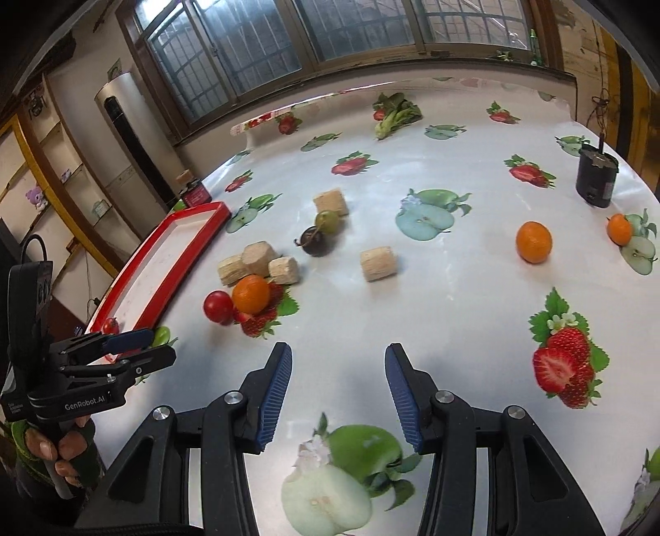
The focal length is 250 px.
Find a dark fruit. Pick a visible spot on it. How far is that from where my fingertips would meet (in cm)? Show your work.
Where the fingertips would meet: pixel (338, 353), depth ≈ 12.9 cm
Dark fruit: pixel (314, 244), depth ≈ 23.7 cm
Ahead = object depth - fingertip depth = 23.7 - 12.9 = 10.8 cm
Right of the fingertips ≈ -2.1 cm
Down from the fingertips ≈ -7.3 cm
Distance = √(ahead² + right² + down²) = √(10.8² + (-2.1)² + (-7.3)²) = 13.2 cm
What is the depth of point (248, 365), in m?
0.196
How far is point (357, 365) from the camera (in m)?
0.171
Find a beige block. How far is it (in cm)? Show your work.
Location: (379, 261)
Edges: (361, 267), (395, 258)
Size in the image = √((395 - 361)² + (267 - 258)²) = 35 px
Physical size ≈ 2.8 cm
Distance from the camera = focal length × physical size / size in the image = 250 × 2.8 / 35 = 20.0 cm
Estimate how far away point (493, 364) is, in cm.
13.8
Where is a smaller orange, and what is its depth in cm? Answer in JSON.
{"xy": [251, 295], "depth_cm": 21.2}
